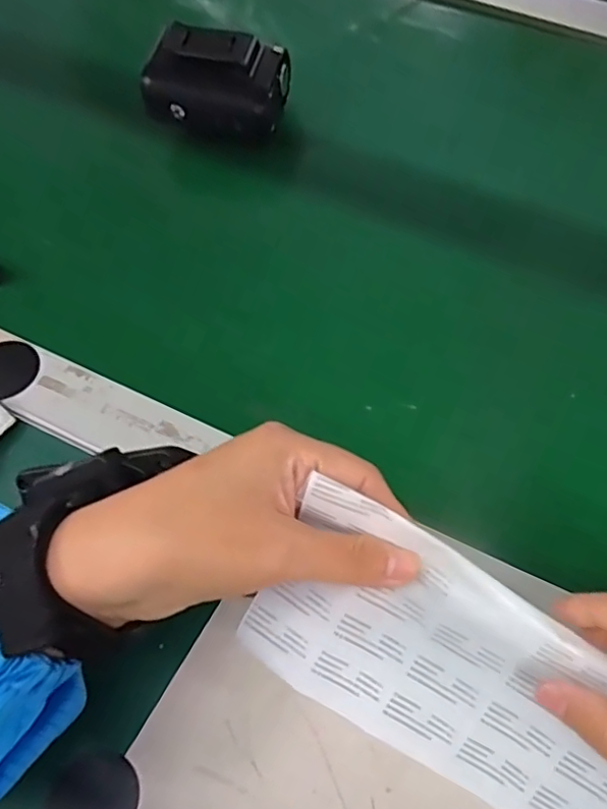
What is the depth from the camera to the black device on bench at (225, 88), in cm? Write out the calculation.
Opposite edges: (142, 71), (288, 93)
Physical size across the view ≈ 9.8 cm
Size in pixels = √((288 - 142)² + (93 - 71)²) = 148 px
Focal length ≈ 600 px
Distance from the camera = focal length × physical size / size in pixels = 600 × 9.8 / 148 = 39.7 cm
